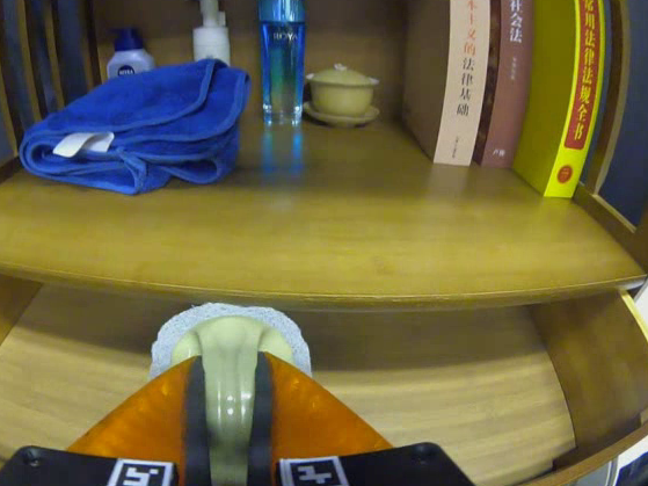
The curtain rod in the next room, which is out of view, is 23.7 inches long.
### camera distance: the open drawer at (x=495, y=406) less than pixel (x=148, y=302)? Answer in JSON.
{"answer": true}

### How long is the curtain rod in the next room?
23.7 inches

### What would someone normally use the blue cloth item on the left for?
Wiping or drying things

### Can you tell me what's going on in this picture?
A gripper with orange fingers holds a pale green object over an open wooden drawer, below a shelf with a blue cloth, bottles, a lidded cup and some books.

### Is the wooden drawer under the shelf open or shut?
Open

